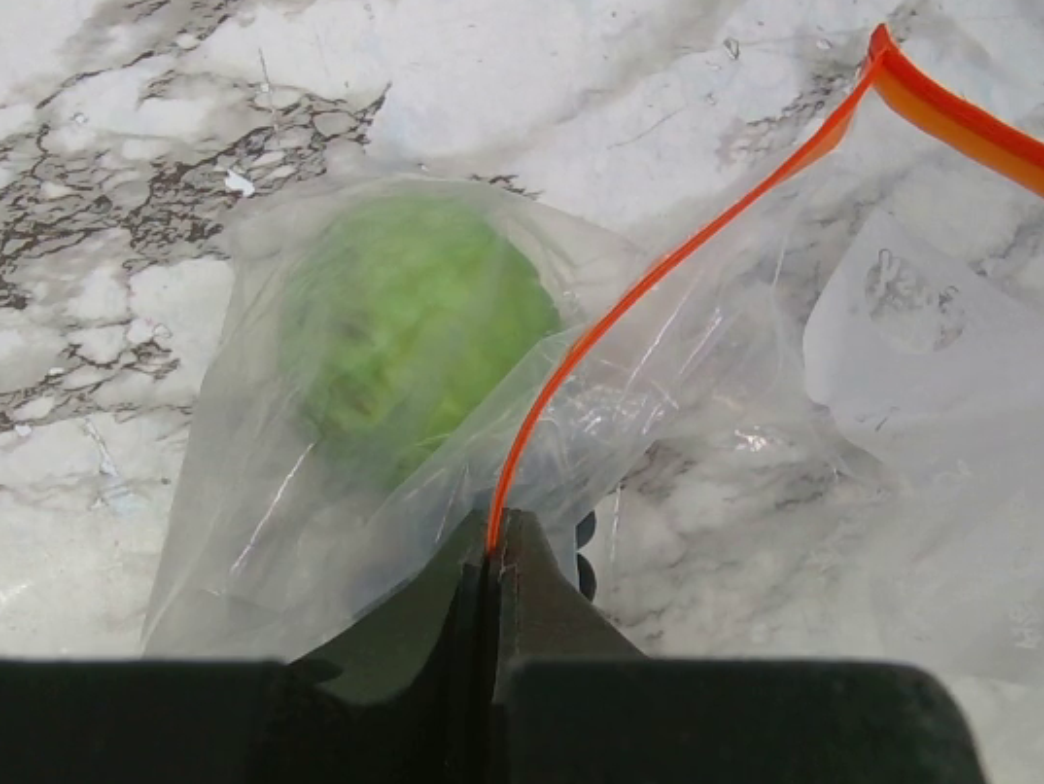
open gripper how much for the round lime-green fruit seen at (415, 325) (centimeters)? I'd say 8.0 cm.
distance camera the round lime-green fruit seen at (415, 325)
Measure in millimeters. Roughly 209 mm.
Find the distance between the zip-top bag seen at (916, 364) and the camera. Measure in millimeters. It's 292 mm away.
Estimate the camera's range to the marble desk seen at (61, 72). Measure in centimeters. The depth is 21.6 cm.
